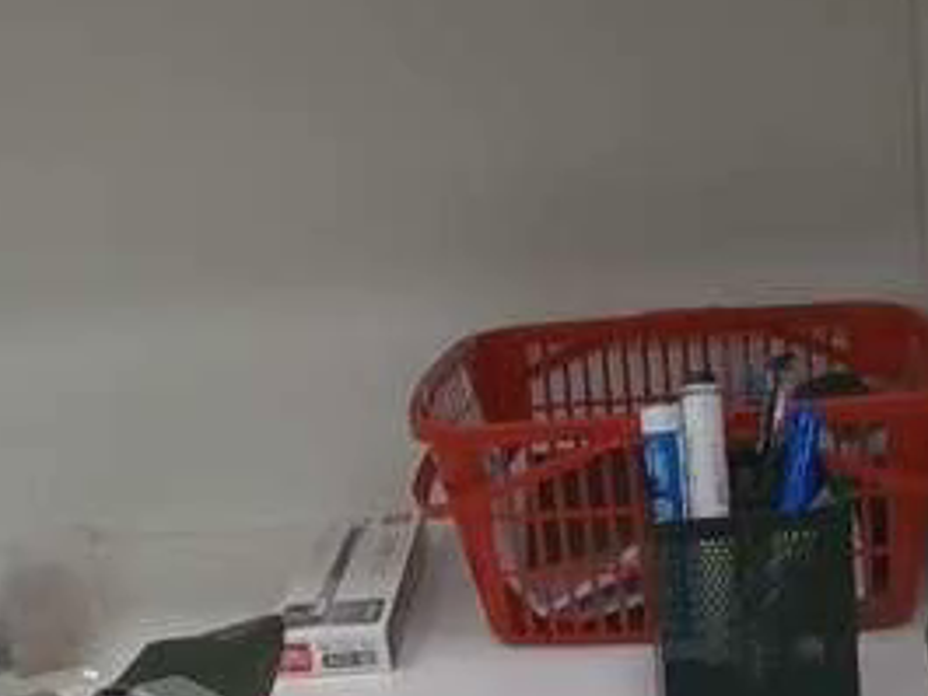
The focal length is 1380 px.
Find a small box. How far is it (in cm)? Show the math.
Location: (348, 596)
Edge pixels: (288, 596), (407, 596)
Size in the image = 407 - 288 = 119 px
Actual size: about 5.9 cm
Distance = focal length * actual size / size in the image = 1380 * 5.9 / 119 = 68.4 cm
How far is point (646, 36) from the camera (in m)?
0.72
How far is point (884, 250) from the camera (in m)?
0.73
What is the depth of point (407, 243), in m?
0.76
